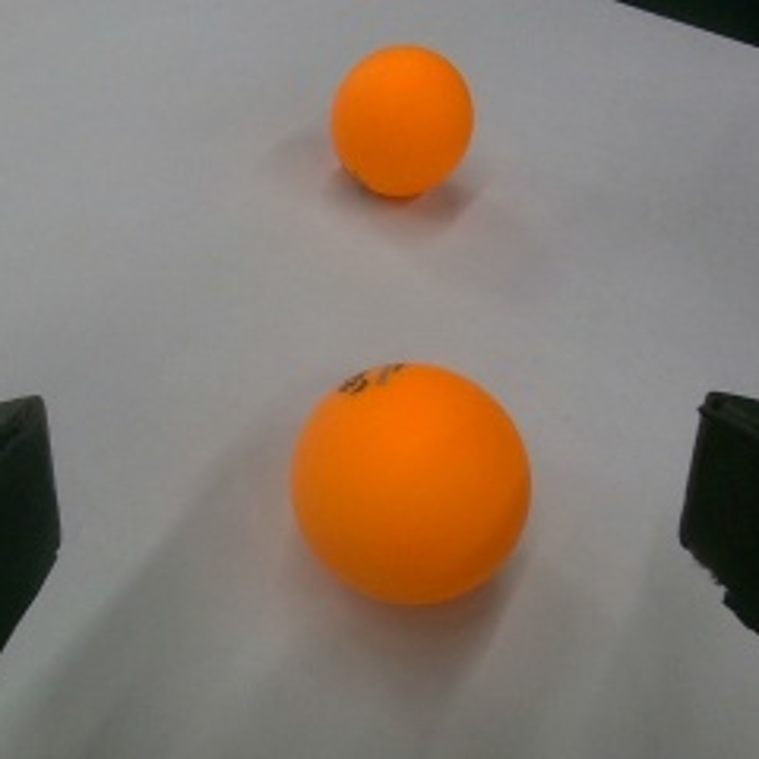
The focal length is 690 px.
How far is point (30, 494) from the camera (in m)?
0.08
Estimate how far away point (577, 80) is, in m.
0.27
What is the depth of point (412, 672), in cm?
11.8
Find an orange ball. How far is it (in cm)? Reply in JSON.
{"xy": [409, 466], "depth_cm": 10.1}
